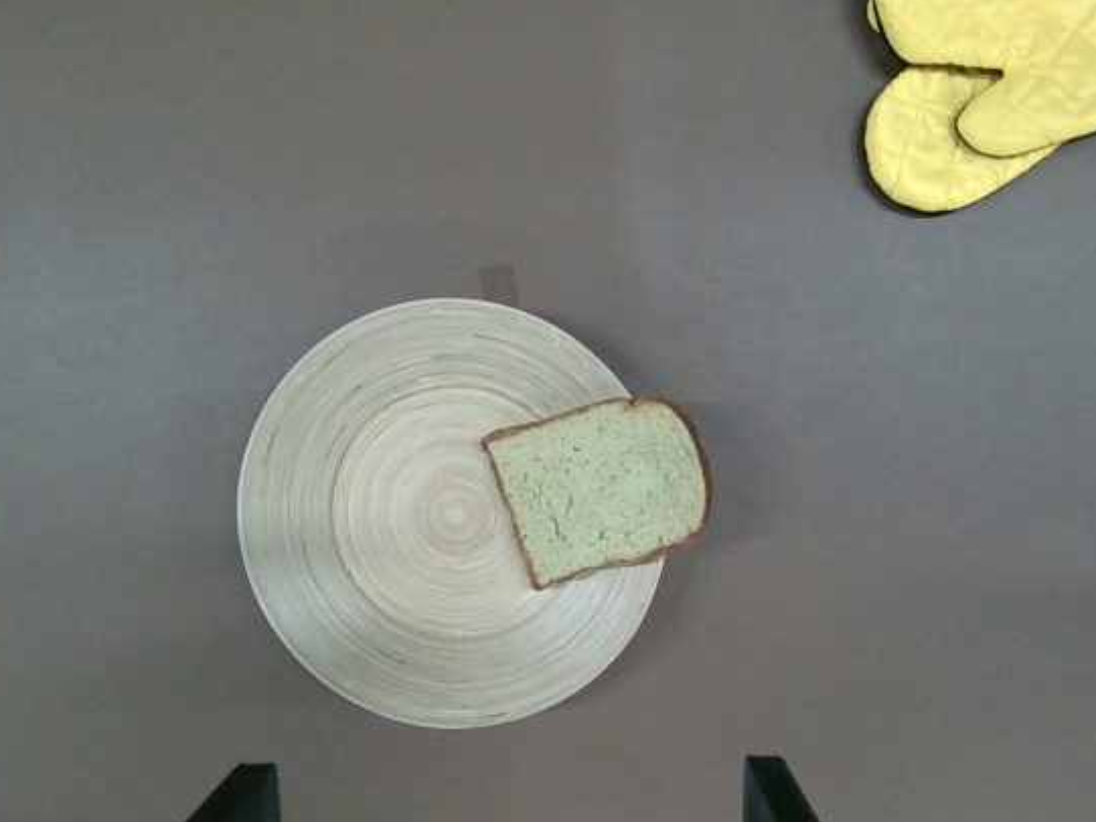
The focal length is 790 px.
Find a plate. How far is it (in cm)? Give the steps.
Position in the image: (377, 539)
Edge pixels: (400, 307), (485, 723)
Size in pixels = sqrt((485 - 400)^2 + (723 - 307)^2) = 425 px
Physical size: about 29.9 cm
Distance from the camera = focal length * physical size / size in pixels = 790 * 29.9 / 425 = 55.6 cm
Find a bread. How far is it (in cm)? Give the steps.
Position in the image: (606, 484)
Edge pixels: (510, 513), (705, 459)
Size in pixels = sqrt((705 - 510)^2 + (513 - 459)^2) = 202 px
Physical size: about 14.1 cm
Distance from the camera = focal length * physical size / size in pixels = 790 * 14.1 / 202 = 55.1 cm
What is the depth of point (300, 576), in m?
0.57
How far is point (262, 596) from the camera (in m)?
0.56
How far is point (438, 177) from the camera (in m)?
0.56
